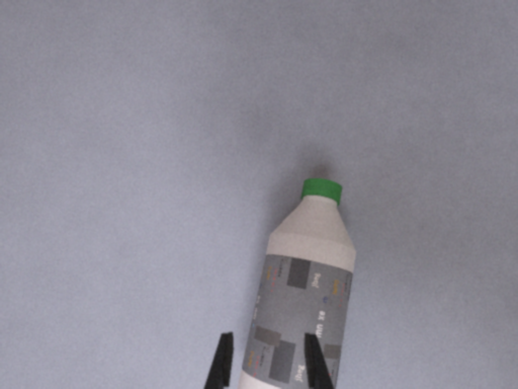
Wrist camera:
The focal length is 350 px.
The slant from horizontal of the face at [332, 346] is 47 degrees.
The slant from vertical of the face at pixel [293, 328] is 84 degrees.
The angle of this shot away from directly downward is 17 degrees.
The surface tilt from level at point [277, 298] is 32 degrees.
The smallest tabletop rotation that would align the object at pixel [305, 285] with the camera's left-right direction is 77 degrees.
